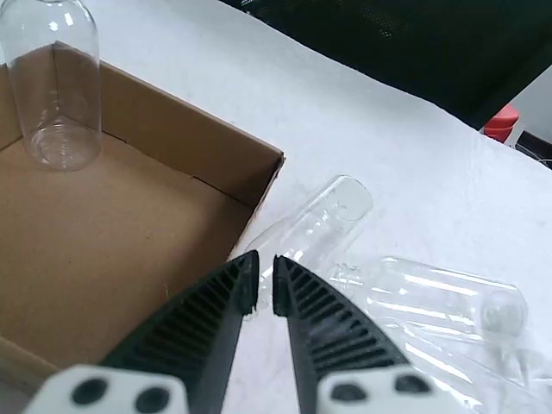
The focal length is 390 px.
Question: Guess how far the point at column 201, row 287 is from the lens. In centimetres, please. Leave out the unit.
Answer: 12

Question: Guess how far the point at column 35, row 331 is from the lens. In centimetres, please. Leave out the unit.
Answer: 17

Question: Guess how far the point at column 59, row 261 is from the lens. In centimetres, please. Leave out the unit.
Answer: 19

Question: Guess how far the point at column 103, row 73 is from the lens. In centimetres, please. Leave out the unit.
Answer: 22

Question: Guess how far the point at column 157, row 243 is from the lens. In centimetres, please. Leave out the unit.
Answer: 22

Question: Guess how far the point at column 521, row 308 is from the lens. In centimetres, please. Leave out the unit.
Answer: 28

